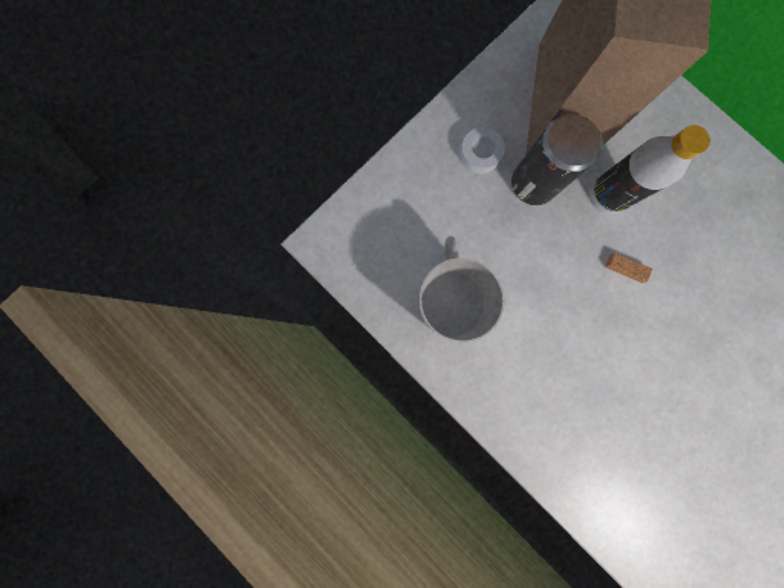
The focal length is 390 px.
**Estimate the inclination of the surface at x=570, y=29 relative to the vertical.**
0°.

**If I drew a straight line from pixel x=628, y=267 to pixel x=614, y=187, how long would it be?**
10.9cm.

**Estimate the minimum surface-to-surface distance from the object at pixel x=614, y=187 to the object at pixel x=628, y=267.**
5.6cm.

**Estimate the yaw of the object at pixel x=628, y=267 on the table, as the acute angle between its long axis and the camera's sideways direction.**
24°.

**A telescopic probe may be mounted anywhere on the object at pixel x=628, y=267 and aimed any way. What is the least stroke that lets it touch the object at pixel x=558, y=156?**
10.8cm.

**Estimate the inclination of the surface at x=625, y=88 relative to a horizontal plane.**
90°.

